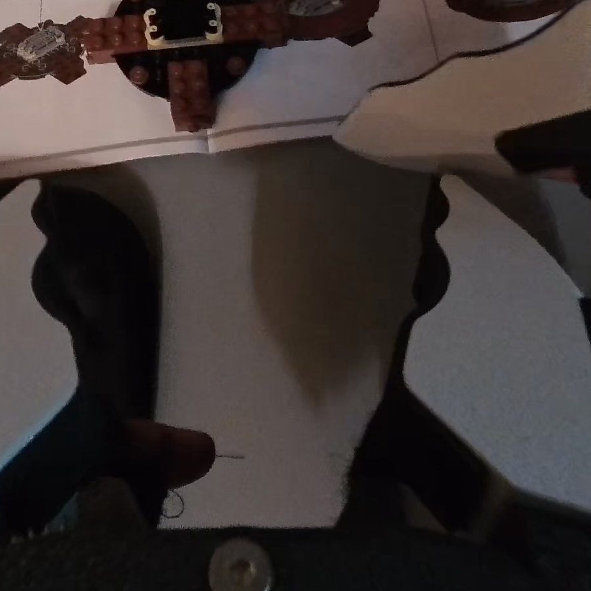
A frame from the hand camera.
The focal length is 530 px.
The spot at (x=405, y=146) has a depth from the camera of 130 mm.
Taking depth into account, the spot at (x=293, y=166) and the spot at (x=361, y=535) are 171 mm apart.
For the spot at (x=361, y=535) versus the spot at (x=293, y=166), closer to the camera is the spot at (x=361, y=535).
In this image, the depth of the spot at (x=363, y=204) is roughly 209 mm.
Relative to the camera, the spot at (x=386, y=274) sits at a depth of 206 mm.
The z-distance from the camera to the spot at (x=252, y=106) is 212 mm.
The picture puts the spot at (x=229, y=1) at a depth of 208 mm.
